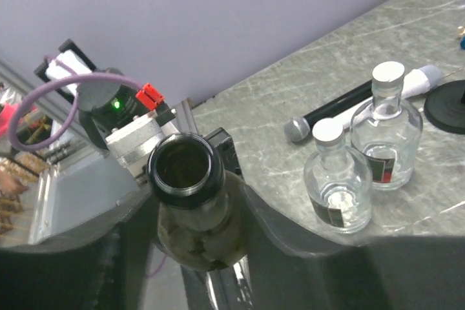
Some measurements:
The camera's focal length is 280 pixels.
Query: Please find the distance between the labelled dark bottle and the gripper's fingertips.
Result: 48 millimeters.
